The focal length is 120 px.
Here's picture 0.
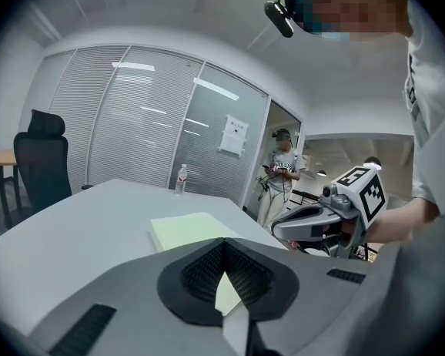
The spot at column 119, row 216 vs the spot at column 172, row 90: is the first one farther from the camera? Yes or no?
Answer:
No
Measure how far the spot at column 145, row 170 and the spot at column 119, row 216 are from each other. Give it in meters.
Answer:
1.02 m
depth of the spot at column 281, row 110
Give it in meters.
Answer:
1.80 m
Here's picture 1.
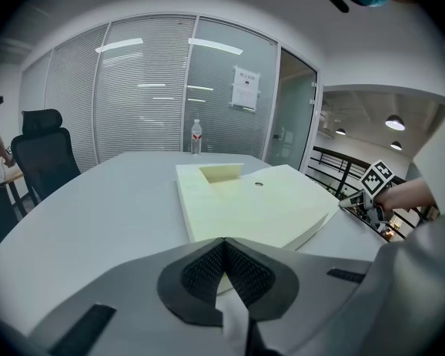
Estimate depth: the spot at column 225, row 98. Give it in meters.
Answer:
1.18 m
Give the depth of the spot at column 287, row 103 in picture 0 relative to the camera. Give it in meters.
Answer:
1.75 m
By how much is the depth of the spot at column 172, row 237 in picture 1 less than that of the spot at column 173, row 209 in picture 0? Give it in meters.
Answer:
0.41 m
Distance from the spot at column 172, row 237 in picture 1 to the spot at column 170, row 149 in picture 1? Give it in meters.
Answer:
1.25 m
